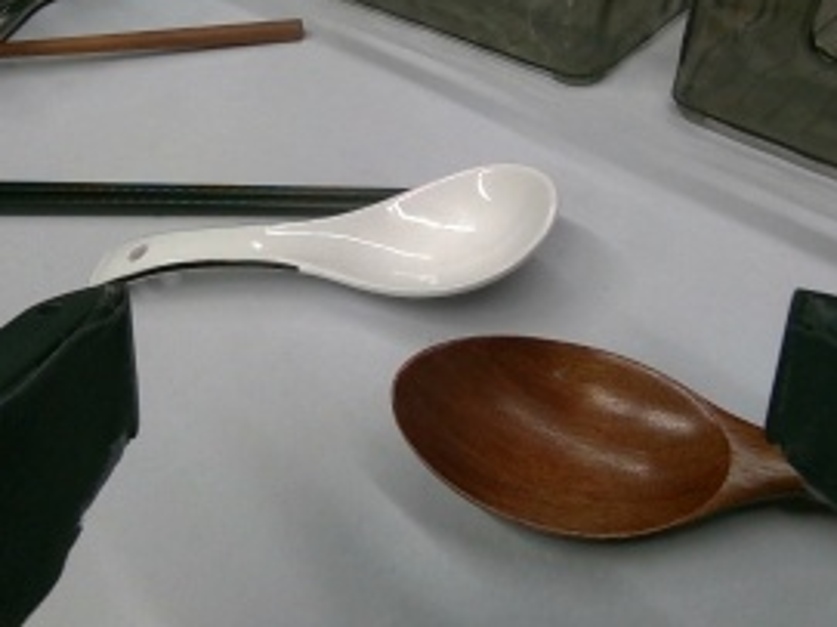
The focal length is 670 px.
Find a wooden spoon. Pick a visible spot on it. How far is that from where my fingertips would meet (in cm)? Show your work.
Where the fingertips would meet: pixel (435, 295), depth ≈ 11.2 cm
Wooden spoon: pixel (563, 433), depth ≈ 13.3 cm
Forward = object depth − fingertip depth = 13.3 − 11.2 = 2.1 cm
Right of the fingertips ≈ 2.7 cm
Down from the fingertips ≈ 2.9 cm
Total distance = √(forward² + right² + down²) = √(2.1² + 2.7² + 2.9²) = 4.5 cm
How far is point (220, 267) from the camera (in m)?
0.181
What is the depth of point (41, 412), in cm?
6.5
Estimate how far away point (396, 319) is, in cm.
17.2
